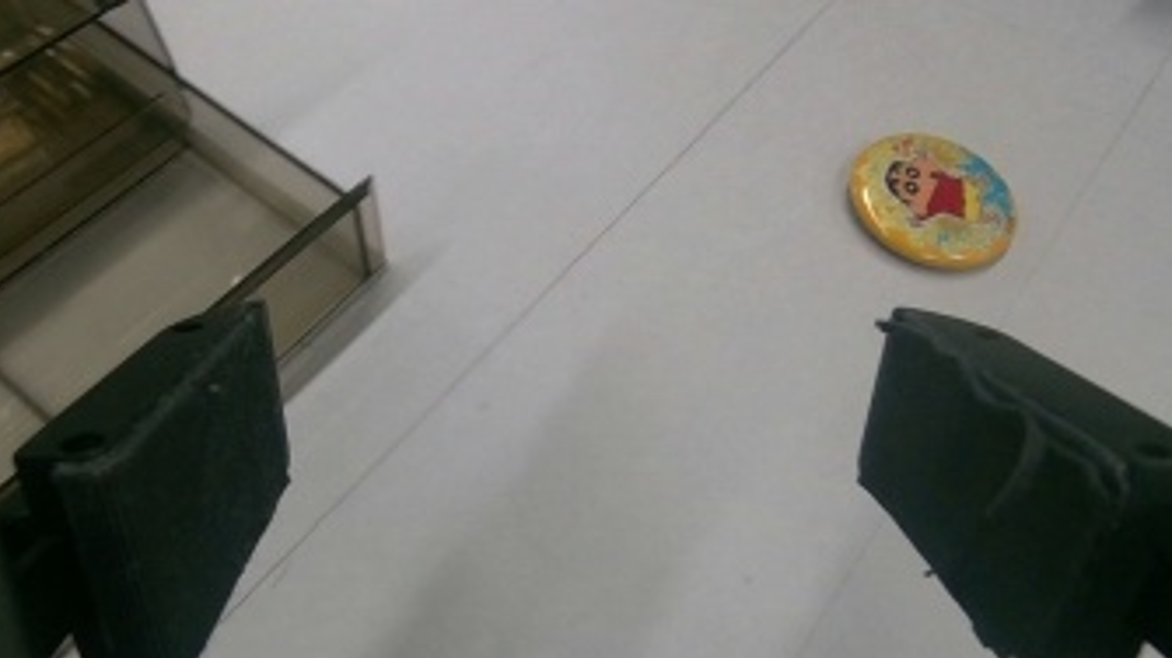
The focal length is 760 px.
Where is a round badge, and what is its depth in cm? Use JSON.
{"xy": [928, 194], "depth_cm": 19.5}
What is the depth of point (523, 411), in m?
0.171
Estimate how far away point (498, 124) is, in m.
0.209
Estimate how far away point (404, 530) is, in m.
0.159
